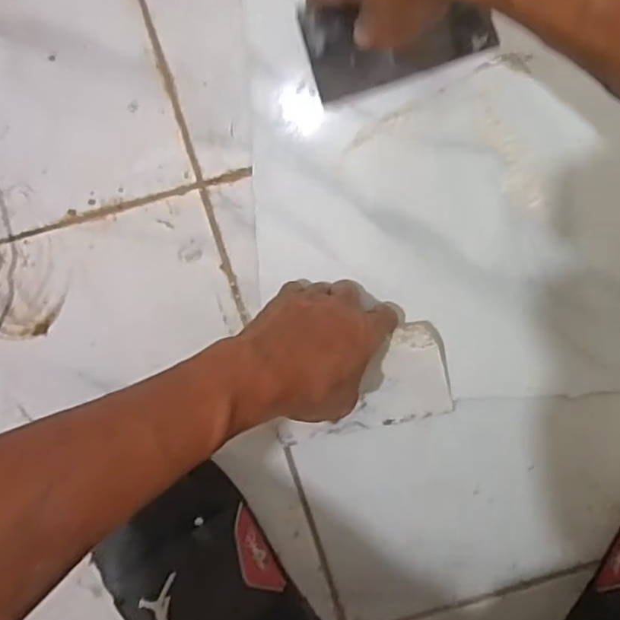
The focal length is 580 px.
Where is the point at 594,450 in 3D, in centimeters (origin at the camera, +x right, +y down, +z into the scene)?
(24.8, 12.0, 49.3)

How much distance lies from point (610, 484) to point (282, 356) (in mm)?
337

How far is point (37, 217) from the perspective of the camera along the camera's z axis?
19.64 inches

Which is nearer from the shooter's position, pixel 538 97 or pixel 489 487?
pixel 538 97

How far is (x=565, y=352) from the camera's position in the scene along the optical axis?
0.450 m

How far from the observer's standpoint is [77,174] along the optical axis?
481 millimetres

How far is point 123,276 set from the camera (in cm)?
50.3

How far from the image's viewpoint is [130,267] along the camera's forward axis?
0.499 meters

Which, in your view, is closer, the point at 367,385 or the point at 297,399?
the point at 297,399

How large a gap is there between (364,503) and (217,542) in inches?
4.58

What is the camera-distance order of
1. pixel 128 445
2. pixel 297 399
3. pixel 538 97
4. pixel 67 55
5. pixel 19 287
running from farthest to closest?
pixel 19 287, pixel 67 55, pixel 538 97, pixel 297 399, pixel 128 445

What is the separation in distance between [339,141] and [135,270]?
0.194m

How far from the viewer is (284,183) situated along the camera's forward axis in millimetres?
453

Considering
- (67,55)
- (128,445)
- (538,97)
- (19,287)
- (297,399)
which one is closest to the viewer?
(128,445)

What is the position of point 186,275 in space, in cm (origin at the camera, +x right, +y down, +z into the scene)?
(-9.4, -3.3, 49.4)

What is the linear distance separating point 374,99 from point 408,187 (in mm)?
73

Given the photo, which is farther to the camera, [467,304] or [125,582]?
[125,582]

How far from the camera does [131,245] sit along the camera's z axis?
492 millimetres

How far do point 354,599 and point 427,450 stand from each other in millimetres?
146

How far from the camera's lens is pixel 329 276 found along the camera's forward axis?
0.467 metres

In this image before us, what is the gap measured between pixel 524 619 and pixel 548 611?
22 mm

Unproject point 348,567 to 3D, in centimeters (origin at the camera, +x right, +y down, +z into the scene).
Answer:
(4.0, 21.1, 54.3)

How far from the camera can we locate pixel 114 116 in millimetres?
465
